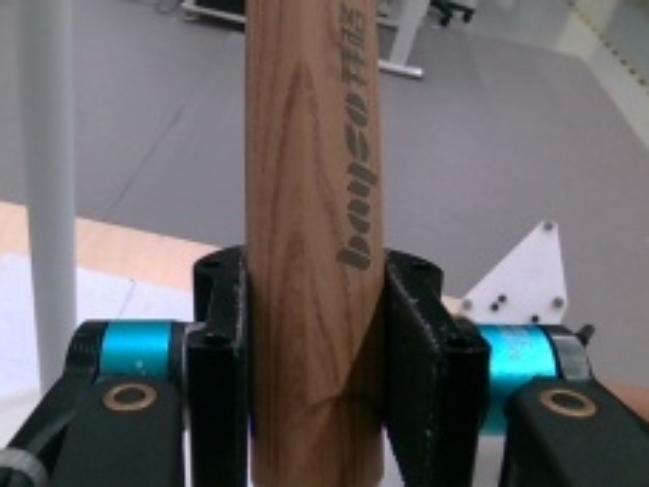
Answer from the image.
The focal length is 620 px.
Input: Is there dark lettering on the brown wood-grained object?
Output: Yes, dark lettering runs along its right side.
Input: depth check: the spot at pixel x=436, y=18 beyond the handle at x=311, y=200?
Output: yes
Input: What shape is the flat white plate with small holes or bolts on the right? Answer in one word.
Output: Triangular
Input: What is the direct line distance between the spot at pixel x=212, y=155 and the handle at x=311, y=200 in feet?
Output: 6.6 feet
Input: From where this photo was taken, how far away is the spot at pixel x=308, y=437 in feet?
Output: 0.3 feet
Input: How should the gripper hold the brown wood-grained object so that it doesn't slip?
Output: Keep both jaws pressed evenly and firmly against its opposite sides.
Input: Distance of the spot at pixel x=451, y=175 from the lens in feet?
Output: 7.6 feet
